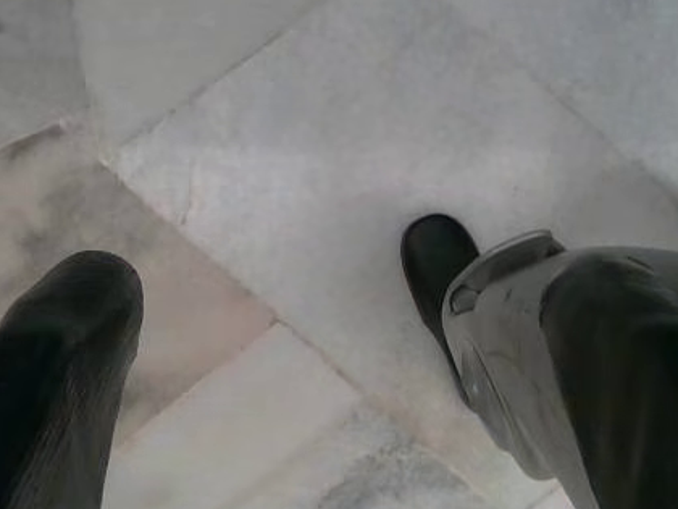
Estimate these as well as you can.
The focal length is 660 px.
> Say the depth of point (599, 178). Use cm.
59.9
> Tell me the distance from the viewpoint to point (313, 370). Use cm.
61.3
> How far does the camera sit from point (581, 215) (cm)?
60.2
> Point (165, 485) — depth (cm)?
62.2
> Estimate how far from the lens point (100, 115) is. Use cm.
60.0
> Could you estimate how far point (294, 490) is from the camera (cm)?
62.2
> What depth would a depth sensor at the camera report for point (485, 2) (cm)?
58.4
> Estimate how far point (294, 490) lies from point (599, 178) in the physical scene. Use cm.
40.6
